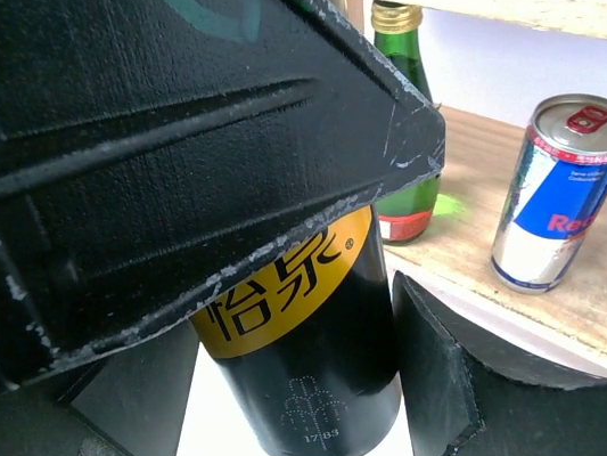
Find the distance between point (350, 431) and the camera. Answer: Approx. 0.128 m.
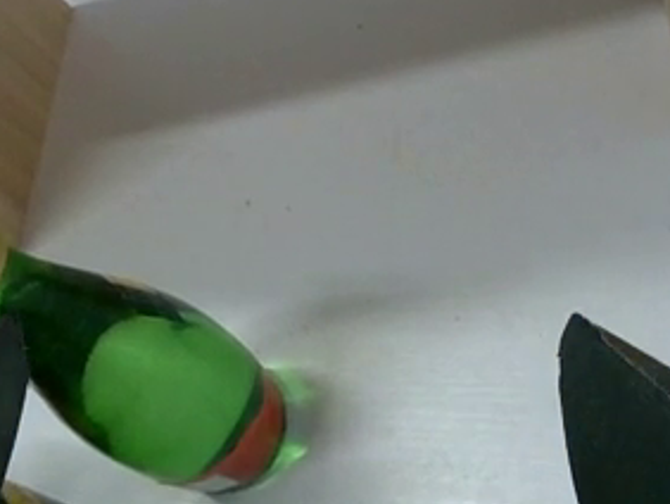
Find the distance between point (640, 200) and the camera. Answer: Approx. 0.398 m.
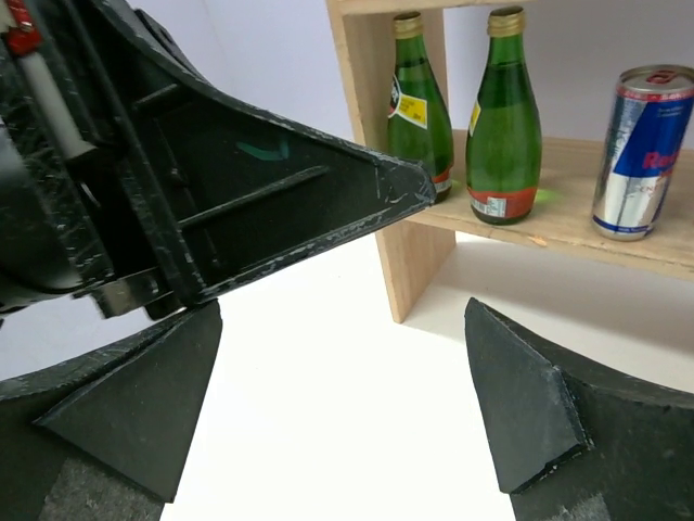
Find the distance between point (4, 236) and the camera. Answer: Approx. 0.129 m.
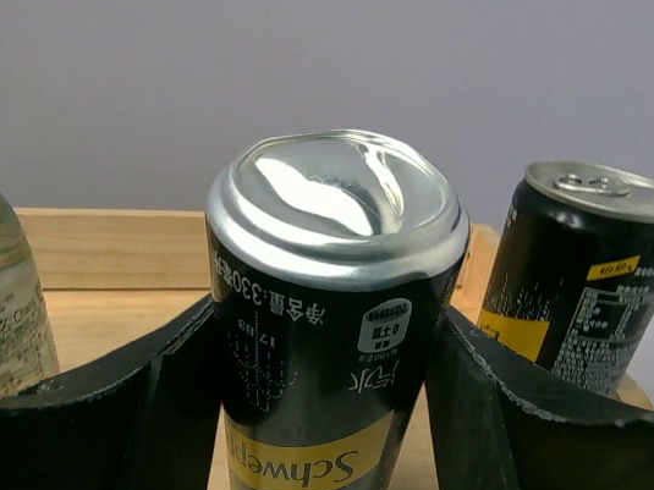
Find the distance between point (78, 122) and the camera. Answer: Approx. 0.414 m.
